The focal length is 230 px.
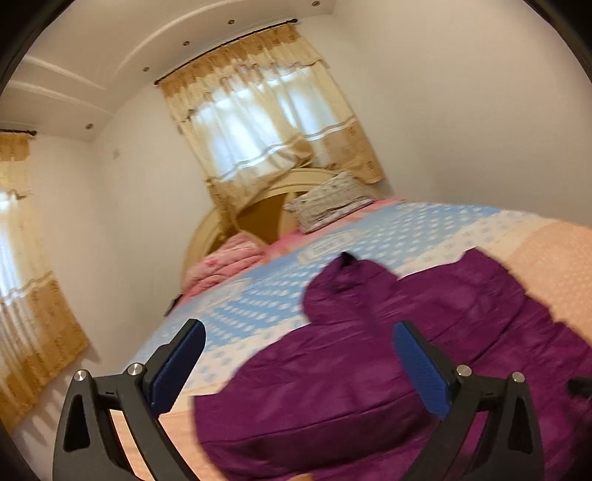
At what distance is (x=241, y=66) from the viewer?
4.751 ft

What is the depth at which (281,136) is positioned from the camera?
1.613 meters

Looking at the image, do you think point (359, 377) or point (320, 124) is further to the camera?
point (320, 124)

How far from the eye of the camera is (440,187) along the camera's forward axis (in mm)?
1682

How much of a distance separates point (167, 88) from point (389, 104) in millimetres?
2064

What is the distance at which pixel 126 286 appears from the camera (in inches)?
66.56

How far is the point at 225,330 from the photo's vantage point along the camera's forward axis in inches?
25.37

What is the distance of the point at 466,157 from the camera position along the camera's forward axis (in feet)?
3.912

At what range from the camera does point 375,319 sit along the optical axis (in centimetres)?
37.6

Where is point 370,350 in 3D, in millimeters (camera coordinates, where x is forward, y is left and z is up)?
(305, -108, -140)

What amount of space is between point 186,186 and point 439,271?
1.940m

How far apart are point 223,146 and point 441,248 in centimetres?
171.7

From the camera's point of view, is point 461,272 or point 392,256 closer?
point 461,272

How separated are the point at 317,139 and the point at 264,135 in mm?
429

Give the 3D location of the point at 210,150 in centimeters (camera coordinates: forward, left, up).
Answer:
(164.4, 71.8, 86.9)

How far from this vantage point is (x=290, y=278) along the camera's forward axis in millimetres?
837

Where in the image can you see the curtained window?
[255, 122]

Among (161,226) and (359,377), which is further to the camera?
(161,226)
